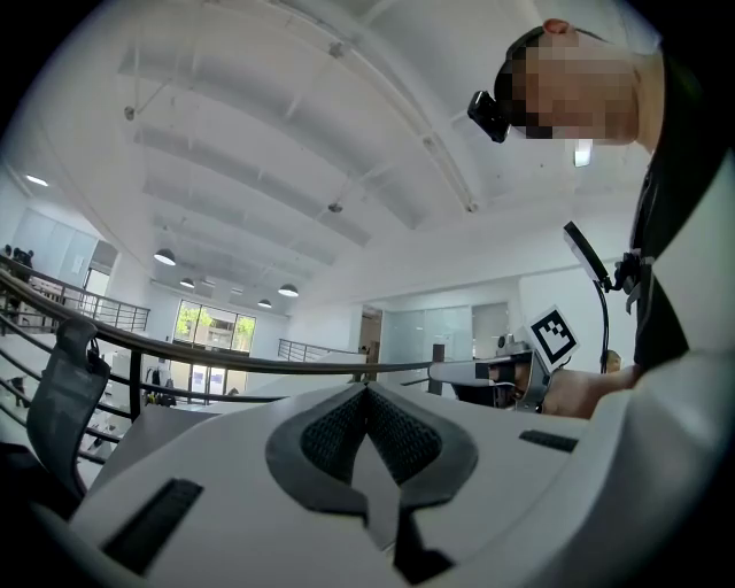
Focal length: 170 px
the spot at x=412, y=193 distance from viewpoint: 9.4 ft.
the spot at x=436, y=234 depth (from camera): 10.5 ft.
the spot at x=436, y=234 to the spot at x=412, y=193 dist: 3.0 ft.
